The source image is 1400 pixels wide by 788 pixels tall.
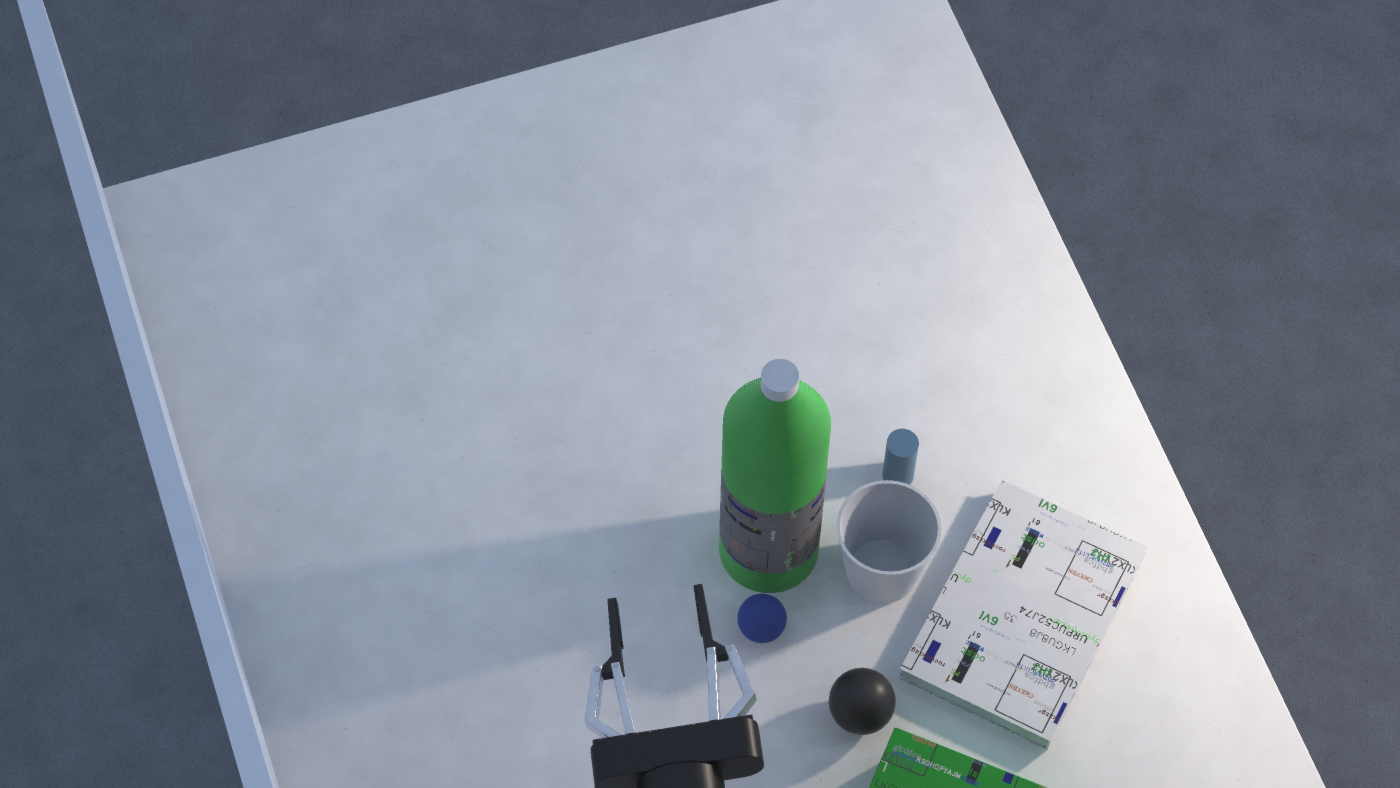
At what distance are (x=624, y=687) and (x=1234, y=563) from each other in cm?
137.6

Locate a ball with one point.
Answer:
(862, 701)

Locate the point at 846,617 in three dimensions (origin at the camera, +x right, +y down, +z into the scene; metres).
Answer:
(0.128, 0.195, 2.494)

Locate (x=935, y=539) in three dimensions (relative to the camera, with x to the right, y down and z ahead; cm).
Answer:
(20.1, 12.4, 244.1)

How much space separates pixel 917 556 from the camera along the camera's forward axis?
2505 millimetres

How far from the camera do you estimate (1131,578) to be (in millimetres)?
2494

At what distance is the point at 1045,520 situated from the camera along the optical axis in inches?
99.17

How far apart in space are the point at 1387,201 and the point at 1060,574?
4.534 ft

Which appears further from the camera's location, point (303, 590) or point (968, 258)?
point (968, 258)

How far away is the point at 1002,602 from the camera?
2480 mm

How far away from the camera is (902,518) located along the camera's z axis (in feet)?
8.18

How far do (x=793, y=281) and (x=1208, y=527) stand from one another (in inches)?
39.08

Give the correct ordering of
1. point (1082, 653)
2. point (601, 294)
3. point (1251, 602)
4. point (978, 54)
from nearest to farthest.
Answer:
1. point (1082, 653)
2. point (601, 294)
3. point (1251, 602)
4. point (978, 54)

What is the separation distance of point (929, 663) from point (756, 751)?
0.962 feet

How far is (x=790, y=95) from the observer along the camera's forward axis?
276.0 centimetres

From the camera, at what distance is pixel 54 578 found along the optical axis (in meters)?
3.41

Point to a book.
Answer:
(1023,614)

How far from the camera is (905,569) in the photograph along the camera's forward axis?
2.42m

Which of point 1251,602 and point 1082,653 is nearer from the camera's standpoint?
point 1082,653
